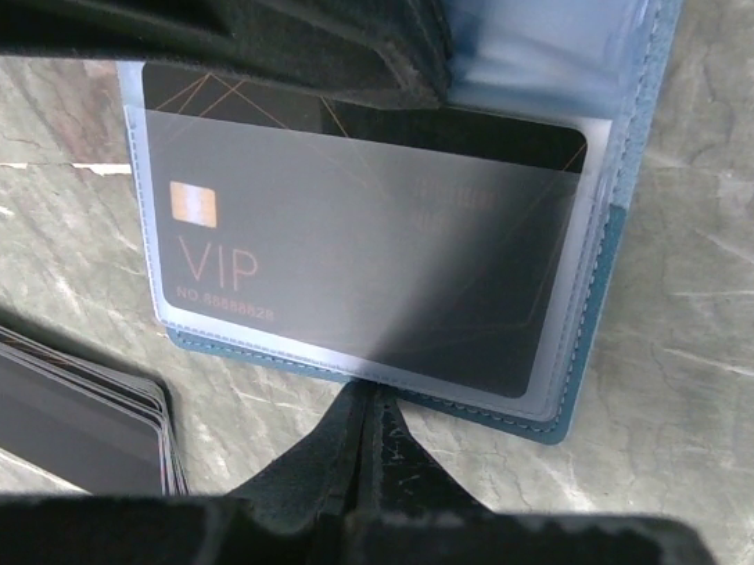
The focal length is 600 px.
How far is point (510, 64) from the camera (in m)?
0.09
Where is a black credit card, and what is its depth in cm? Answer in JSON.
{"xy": [362, 225], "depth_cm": 11.5}
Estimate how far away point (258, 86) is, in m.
0.11
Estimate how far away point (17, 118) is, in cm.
14.5
